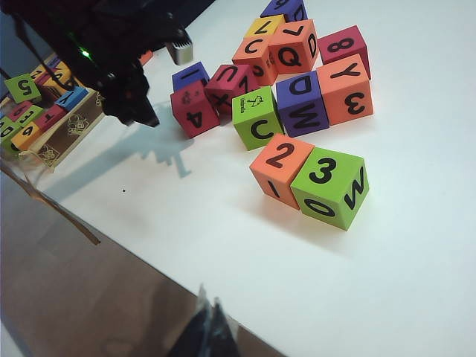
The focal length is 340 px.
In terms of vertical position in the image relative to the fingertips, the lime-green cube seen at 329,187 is further up.
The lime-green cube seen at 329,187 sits 8.6 inches from the gripper's fingertips.
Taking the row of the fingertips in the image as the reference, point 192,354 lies below it.
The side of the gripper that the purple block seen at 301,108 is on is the right.
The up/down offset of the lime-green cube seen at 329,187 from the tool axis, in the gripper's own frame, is 3.2 inches down.
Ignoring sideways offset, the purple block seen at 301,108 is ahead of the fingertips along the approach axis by 12.0 inches.
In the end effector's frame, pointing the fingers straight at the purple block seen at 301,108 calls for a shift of 2.7 inches right and 2.0 inches down.
